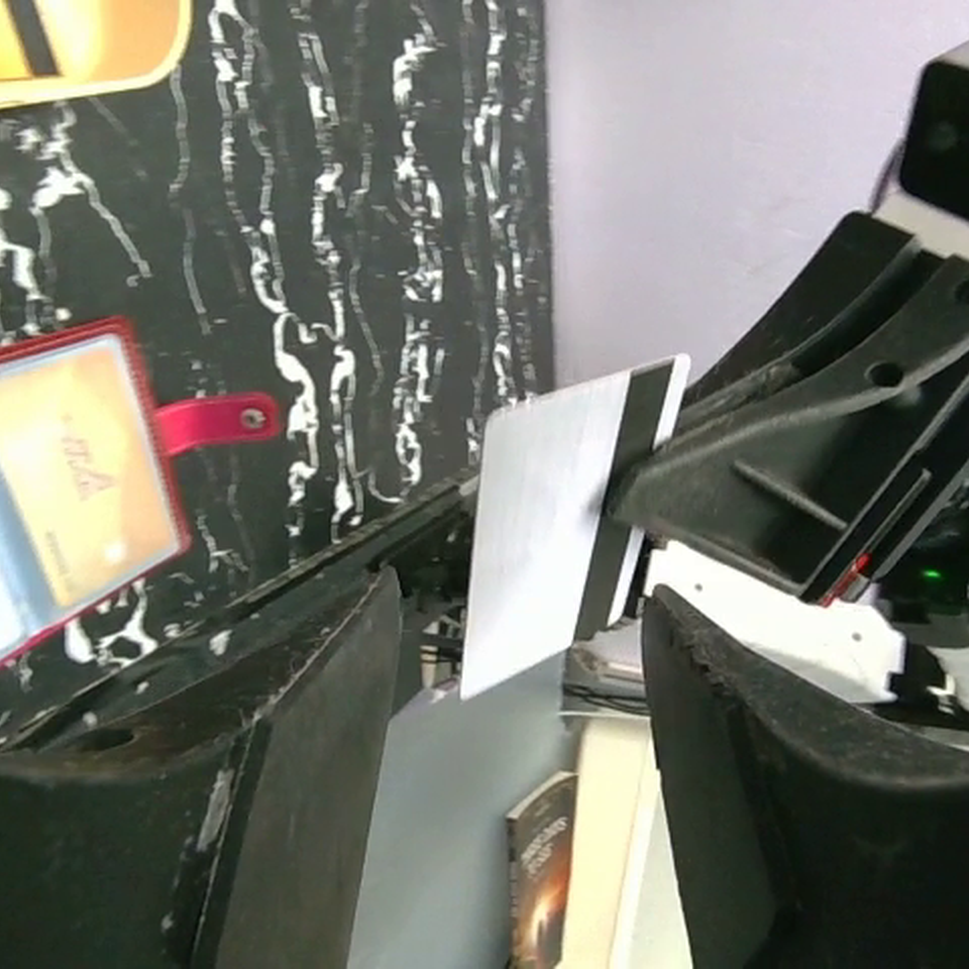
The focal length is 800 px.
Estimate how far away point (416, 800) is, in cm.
57.9
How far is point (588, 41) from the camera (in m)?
0.70
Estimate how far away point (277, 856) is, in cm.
7.7
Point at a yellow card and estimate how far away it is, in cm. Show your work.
Pixel: (63, 422)
Opposite edges: (41, 358), (125, 581)
Span in the image = √((125 − 41)² + (581 − 358)²) = 238 px
Real span ≈ 9.1 cm
Depth = focal length × real span ÷ span in the image = 800 × 9.1 ÷ 238 = 30.6 cm
